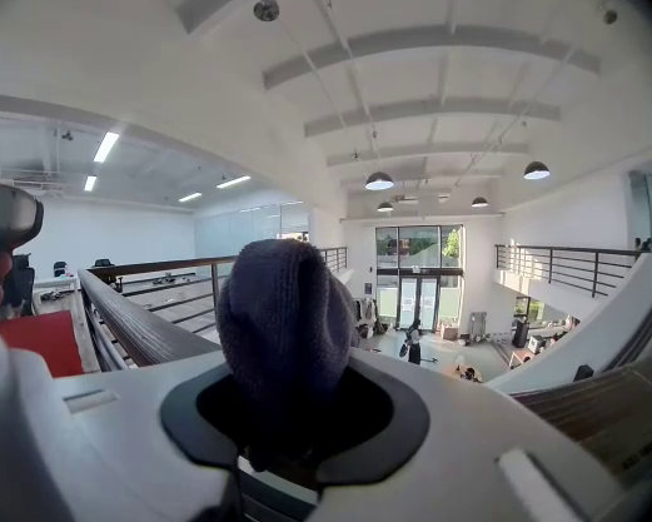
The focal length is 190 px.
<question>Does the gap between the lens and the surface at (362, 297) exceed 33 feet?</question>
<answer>No.</answer>
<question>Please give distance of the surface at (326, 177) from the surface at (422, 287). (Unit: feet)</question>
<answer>~17.8 feet.</answer>
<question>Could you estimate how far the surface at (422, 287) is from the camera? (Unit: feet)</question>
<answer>~23.3 feet.</answer>
